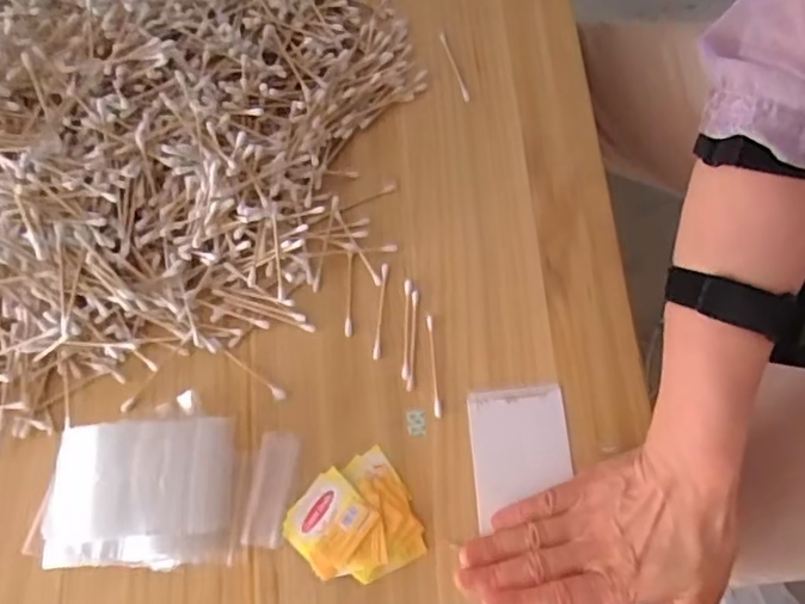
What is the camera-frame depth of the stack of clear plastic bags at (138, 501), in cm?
40.7
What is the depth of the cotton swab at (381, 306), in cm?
46.0
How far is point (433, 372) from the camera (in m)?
0.442
